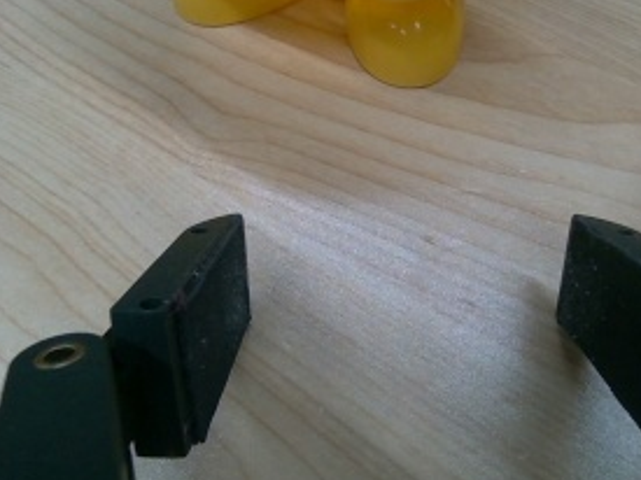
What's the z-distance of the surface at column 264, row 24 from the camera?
149 mm
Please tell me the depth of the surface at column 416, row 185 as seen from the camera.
119 mm
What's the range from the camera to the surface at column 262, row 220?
118 mm
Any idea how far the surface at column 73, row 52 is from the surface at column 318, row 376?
117 mm
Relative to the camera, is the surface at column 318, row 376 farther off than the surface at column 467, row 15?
nope
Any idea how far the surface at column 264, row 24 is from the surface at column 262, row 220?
66 mm
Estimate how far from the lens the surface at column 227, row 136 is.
130 mm
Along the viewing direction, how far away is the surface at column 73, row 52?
149 mm
